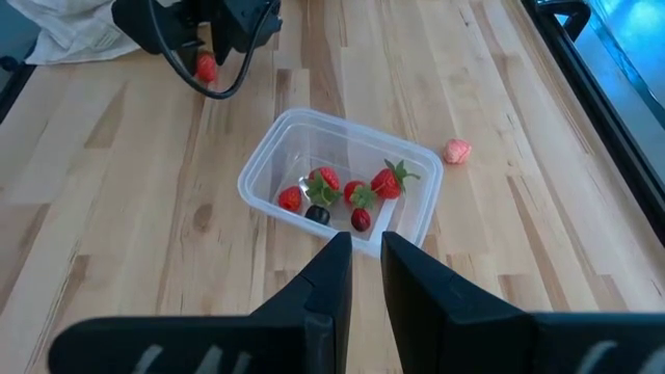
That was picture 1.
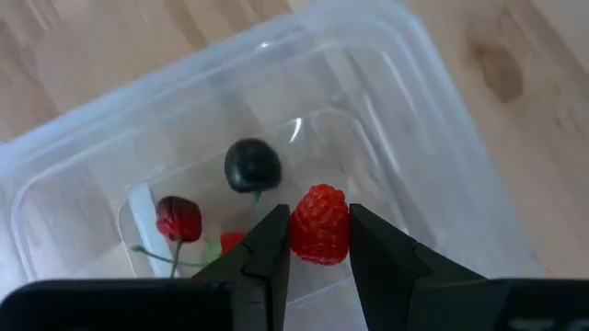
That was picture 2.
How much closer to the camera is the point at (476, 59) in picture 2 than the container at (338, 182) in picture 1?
21.2cm.
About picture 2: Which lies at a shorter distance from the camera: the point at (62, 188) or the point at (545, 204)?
The point at (545, 204).
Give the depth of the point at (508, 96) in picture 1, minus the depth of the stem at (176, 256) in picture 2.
30.3cm.
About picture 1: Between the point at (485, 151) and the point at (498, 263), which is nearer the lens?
The point at (498, 263).
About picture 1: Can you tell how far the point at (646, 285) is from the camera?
32.2cm.
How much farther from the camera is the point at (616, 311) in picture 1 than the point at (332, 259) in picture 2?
20.7cm.
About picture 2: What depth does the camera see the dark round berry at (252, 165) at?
13.3cm.
